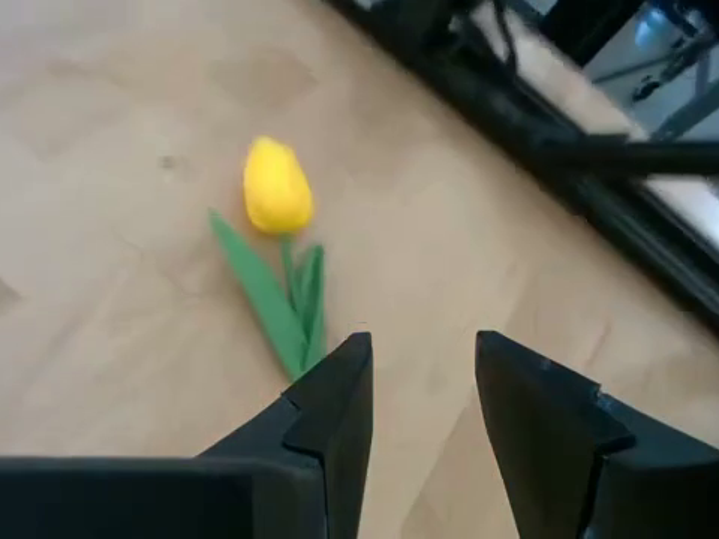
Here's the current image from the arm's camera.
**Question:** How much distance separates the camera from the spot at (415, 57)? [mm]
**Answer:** ~364 millimeters

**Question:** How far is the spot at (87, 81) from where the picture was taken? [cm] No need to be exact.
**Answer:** ~27 centimeters

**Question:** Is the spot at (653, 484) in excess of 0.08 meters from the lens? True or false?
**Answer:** false

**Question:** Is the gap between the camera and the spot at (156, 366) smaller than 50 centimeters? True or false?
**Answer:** true

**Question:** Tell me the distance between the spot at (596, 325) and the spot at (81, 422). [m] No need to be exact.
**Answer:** ~0.31 meters

